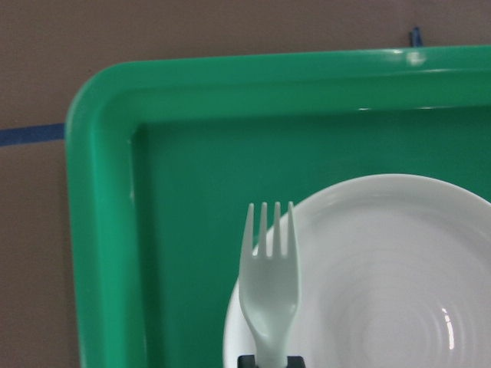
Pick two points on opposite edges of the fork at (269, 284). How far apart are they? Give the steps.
True size ≈ 2.5 cm
Opposite edges: (239, 287), (299, 283)
Size in the image = √((299 - 239)² + (287 - 283)²) = 60 px
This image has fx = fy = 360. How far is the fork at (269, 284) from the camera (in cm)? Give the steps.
Depth = focal length × true size / size in the image = 360 × 2.5 / 60 = 15.0 cm
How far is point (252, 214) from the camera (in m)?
0.202
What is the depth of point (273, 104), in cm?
20.5
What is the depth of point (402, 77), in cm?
19.3
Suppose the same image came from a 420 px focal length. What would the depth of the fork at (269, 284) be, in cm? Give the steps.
Depth = focal length × true size / size in the image = 420 × 2.5 / 60 = 17.5 cm
